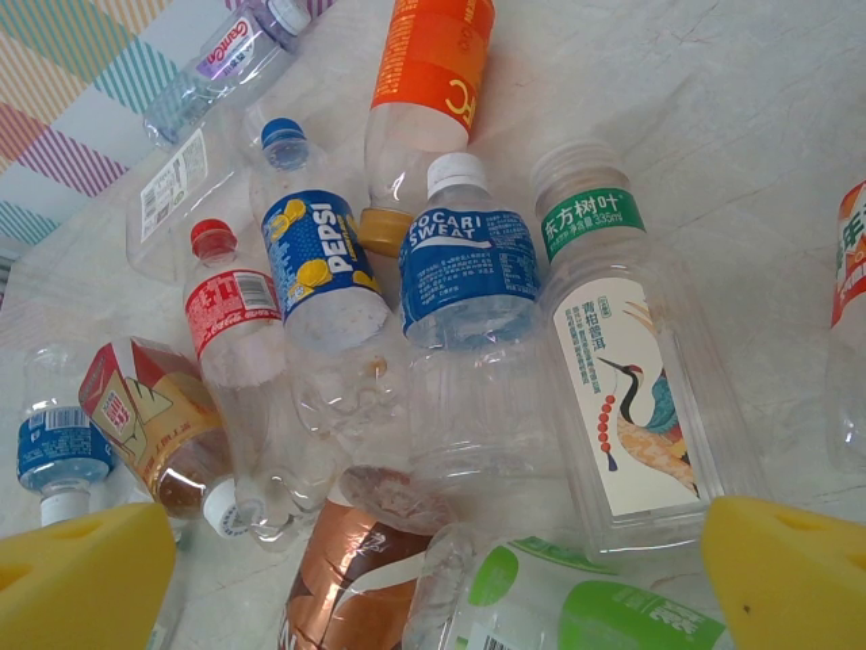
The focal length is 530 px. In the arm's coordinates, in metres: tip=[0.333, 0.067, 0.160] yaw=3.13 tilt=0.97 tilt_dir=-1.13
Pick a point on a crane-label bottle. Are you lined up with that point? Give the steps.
Crane-label bottle: at (636, 393)
Where the gripper would land, going straight down: (596, 530)
Gap right in the picture ~ 0.019 m
Gap up in the picture ~ 0.040 m
Picture right, in the arm's axes = (cos(yaw), sin(yaw)) = (cos(3.13), sin(3.13)) = (-1.000, 0.012)
Picture up, in the arm's axes = (-sin(yaw), cos(yaw)) = (-0.012, -1.000)
Move = gap right * picture right + gap up * picture up = 0.019 * (-1.000, 0.012) + 0.040 * (-0.012, -1.000) = (-0.019, -0.040) m
Target = tip + move = (0.333, 0.067) + (-0.019, -0.040) = (0.314, 0.027) m
Distance to move = sqrt((-0.019)**2 + (-0.040)**2) = 0.044 m
Lined up (within 0.02 m)? 0.044 >= 0.02, so no
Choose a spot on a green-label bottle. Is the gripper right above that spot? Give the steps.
Green-label bottle: at (596, 611)
Where the gripper would land, going straight down: (596, 530)
Gap right in the picture ~ -0.005 m
Gap up in the picture ~ -0.024 m
Picture right, in the arm's axes = (cos(yaw), sin(yaw)) = (cos(3.13), sin(3.13)) = (-1.000, 0.012)
Picture up, in the arm's axes = (-sin(yaw), cos(yaw)) = (-0.012, -1.000)
Move = gap right * picture right + gap up * picture up = -0.005 * (-1.000, 0.012) + (-0.024) * (-0.012, -1.000) = (0.005, 0.024) m
Target = tip + move = (0.333, 0.067) + (0.005, 0.024) = (0.338, 0.091) m
Distance to move = sqrt(0.005**2 + 0.024**2) = 0.025 m
Lined up (within 0.02 m)? 0.025 >= 0.02, so no
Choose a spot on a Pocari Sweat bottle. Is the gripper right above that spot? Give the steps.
Pocari Sweat bottle: at (467, 271)
Where the gripper would land, going straight down: (596, 530)
Gap right in the picture ~ -0.040 m
Gap up in the picture ~ 0.101 m
Picture right, in the arm's axes = (cos(yaw), sin(yaw)) = (cos(3.13), sin(3.13)) = (-1.000, 0.012)
Picture up, in the arm's axes = (-sin(yaw), cos(yaw)) = (-0.012, -1.000)
Move = gap right * picture right + gap up * picture up = -0.040 * (-1.000, 0.012) + 0.101 * (-0.012, -1.000) = (0.039, -0.101) m
Target = tip + move = (0.333, 0.067) + (0.039, -0.101) = (0.372, -0.034) m
Distance to move = sqrt(0.039**2 + (-0.101)**2) = 0.108 m
Lined up (within 0.02 m)? 0.108 >= 0.02, so no
